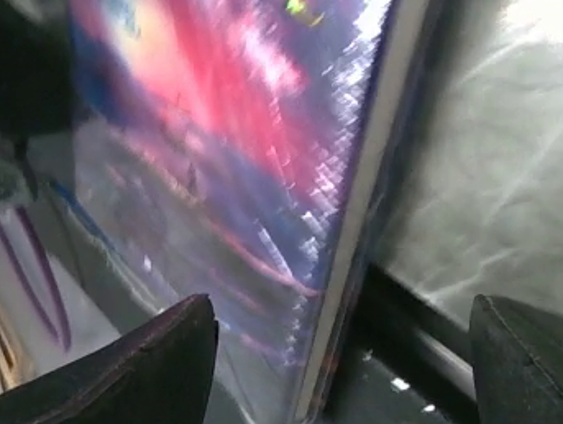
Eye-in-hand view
The distance between the camera and the spot at <509, 68> comes out to 4.8 inches.
Taking depth into account, the spot at <94, 247> and the spot at <373, 349> are 8.0 inches apart.
The estimated depth of the spot at <373, 349> from the camera is 7.3 inches.
For the spot at <511, 148> versus the spot at <117, 359>, closer to the camera is the spot at <117, 359>.
The spot at <373, 130> sits 5.5 inches from the camera.
distance from the spot at <488, 406> to the spot at <117, 359> is roughly 2.7 inches
The spot at <94, 247> appears at a camera distance of 13.6 inches.
Straight-line distance, the spot at <373, 130> to the spot at <511, 148>: 1.2 inches.
